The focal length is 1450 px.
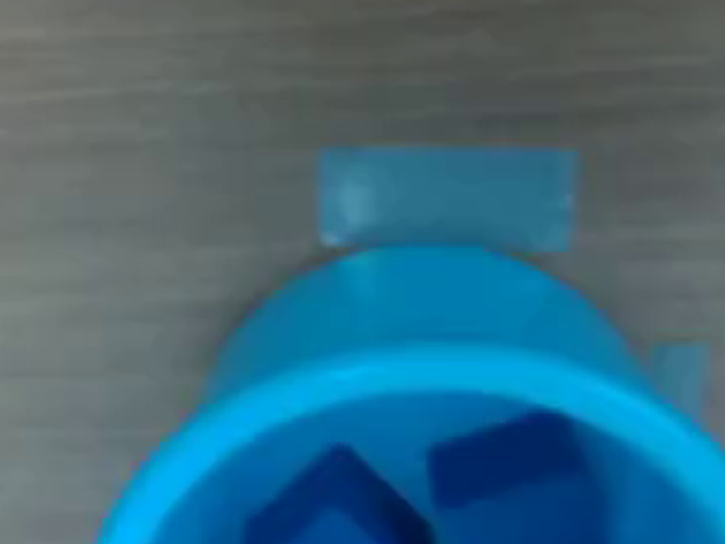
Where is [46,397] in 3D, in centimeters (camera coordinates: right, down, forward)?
(-5.9, 2.4, 26.8)

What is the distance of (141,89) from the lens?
0.248 meters

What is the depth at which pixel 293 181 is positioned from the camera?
0.253 meters

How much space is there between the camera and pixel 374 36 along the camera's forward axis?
0.245 meters

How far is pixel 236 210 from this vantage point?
0.255 m

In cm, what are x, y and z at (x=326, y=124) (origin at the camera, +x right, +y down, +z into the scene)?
(-0.6, -2.5, 25.0)

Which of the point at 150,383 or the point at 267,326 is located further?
the point at 150,383

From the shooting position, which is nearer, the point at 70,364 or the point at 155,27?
the point at 155,27

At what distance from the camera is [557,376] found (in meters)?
0.186

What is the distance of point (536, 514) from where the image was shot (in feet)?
0.789

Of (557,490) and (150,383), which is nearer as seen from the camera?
(557,490)

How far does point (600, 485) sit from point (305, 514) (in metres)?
0.051

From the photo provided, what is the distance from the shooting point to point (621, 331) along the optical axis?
261mm

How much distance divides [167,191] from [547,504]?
0.277 ft

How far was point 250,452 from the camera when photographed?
0.843ft

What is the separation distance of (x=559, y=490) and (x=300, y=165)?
2.77 inches

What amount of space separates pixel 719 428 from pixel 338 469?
69 mm

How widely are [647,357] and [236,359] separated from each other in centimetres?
7.7

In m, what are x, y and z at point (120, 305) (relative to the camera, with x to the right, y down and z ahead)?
(-0.044, 0.006, 0.261)

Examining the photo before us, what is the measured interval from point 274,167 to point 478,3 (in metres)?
0.044

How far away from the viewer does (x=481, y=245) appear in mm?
256
